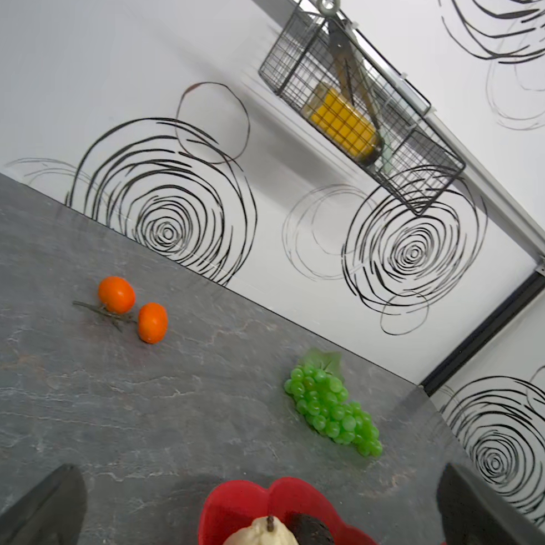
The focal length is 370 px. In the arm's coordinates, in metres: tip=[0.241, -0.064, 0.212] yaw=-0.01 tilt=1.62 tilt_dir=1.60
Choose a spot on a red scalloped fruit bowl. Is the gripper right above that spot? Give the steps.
Red scalloped fruit bowl: pixel (238, 501)
Spot straight below the gripper: below the image
Offset right in the image ≈ 0.099 m
Offset up in the image ≈ 0.138 m
Image right, in the arm's axes = (cos(yaw), sin(yaw)) = (cos(-0.01), sin(-0.01)) = (1.000, -0.010)
Image up, in the arm's axes = (-sin(yaw), cos(yaw)) = (0.010, 1.000)
Move = offset right · image right + offset up · image up = 0.099 · (1.000, -0.010) + 0.138 · (0.010, 1.000) = (0.100, 0.137) m
New position = tip + move = (0.241, -0.064) + (0.100, 0.137) = (0.341, 0.073) m
Distance to move = √(0.100² + 0.137²) = 0.170 m
Lined up (within 0.02 m)? 0.170 ≥ 0.02, so no
